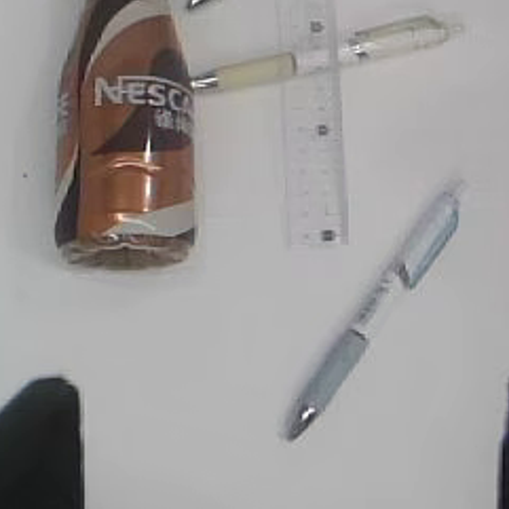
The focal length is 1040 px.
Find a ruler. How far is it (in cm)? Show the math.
Pixel: (313, 136)
Edges: (288, 81), (338, 79)
Apparent size = sqrt((338 - 288)^2 + (81 - 79)^2) = 50 px
Real size: about 2.4 cm
Depth = focal length * real size / apparent size = 1040 * 2.4 / 50 = 49.9 cm
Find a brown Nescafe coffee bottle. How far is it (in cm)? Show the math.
Pixel: (127, 100)
Edges: (62, 79), (189, 79)
Apparent size = 189 - 62 = 127 px
Real size: about 5.2 cm
Depth = focal length * real size / apparent size = 1040 * 5.2 / 127 = 42.6 cm
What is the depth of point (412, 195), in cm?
49.3
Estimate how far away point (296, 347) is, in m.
0.46
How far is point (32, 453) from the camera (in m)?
0.10
